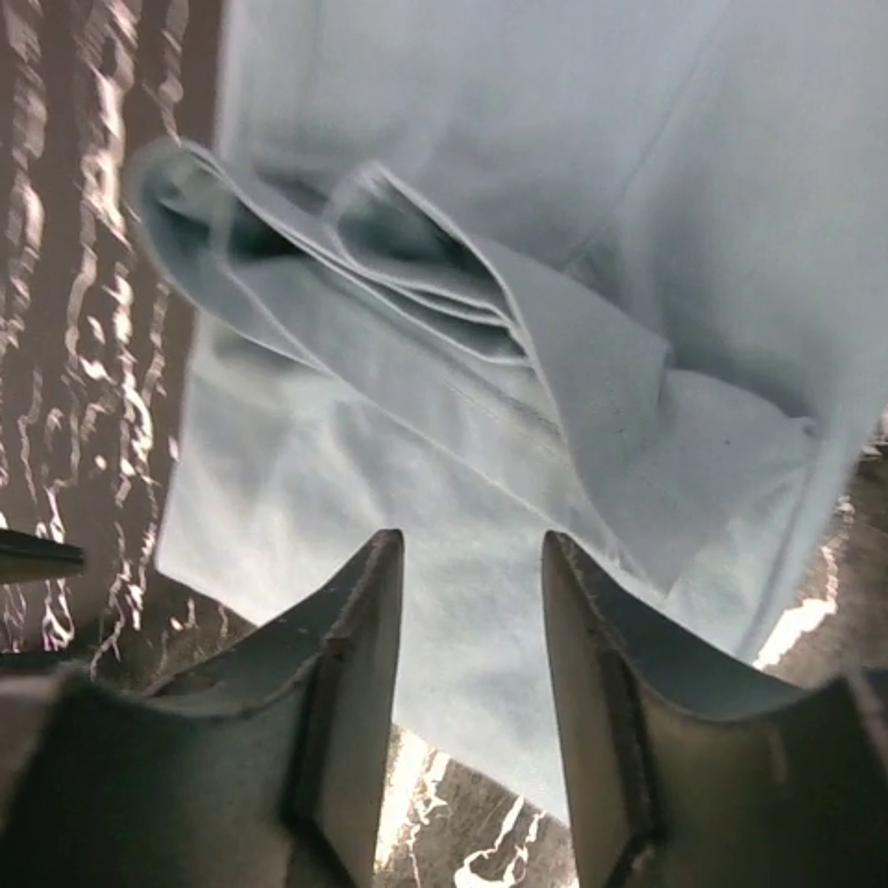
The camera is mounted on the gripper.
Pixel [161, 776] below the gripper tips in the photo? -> yes
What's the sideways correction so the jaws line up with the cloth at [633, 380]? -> 1.6 inches to the right
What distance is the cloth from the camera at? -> ~7.2 inches
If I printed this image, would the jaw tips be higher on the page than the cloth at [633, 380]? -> no
